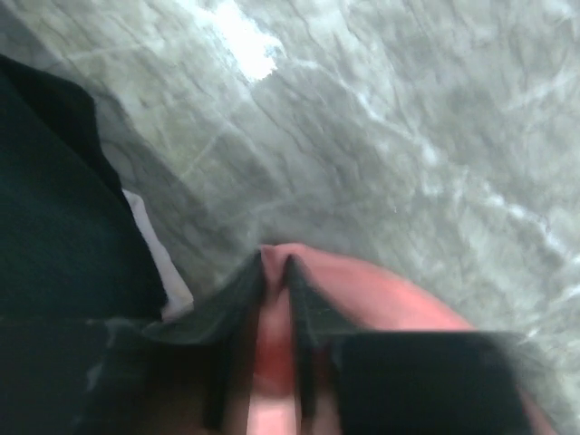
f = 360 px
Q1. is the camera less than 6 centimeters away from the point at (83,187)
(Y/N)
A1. N.

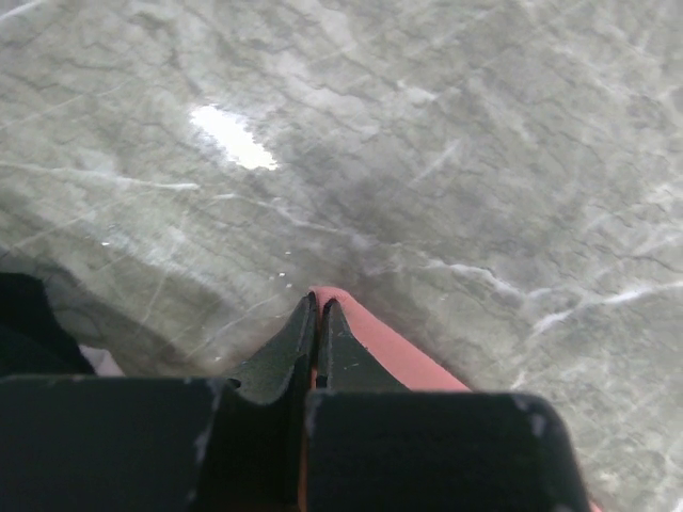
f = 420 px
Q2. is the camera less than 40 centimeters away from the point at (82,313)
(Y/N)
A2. Y.

